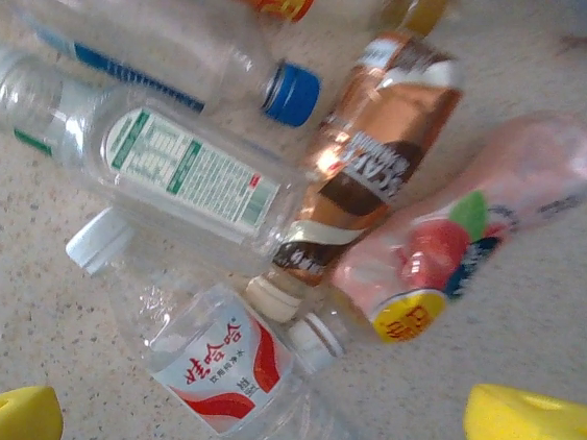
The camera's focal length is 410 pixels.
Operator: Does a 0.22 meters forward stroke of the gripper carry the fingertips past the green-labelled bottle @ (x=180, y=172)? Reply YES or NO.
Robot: YES
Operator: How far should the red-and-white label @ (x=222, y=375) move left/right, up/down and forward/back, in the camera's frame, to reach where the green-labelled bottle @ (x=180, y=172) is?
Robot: left by 0.017 meters; up by 0.094 meters; back by 0.017 meters
